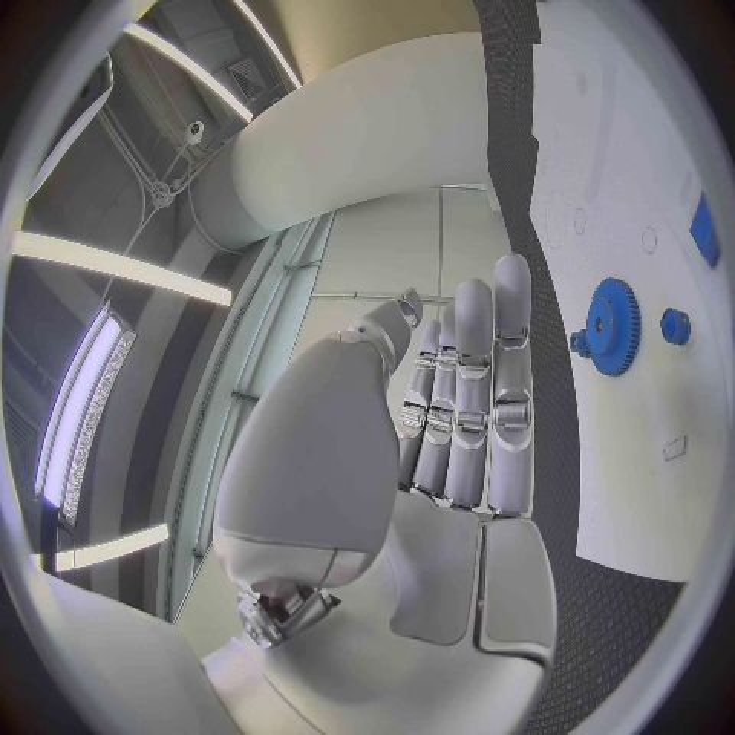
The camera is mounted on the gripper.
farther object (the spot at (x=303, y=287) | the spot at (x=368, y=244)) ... spot at (x=303, y=287)
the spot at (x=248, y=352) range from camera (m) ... 1.8
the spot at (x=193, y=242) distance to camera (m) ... 1.3
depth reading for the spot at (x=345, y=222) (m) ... 1.6
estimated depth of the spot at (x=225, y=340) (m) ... 1.5
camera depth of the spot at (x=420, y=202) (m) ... 1.4
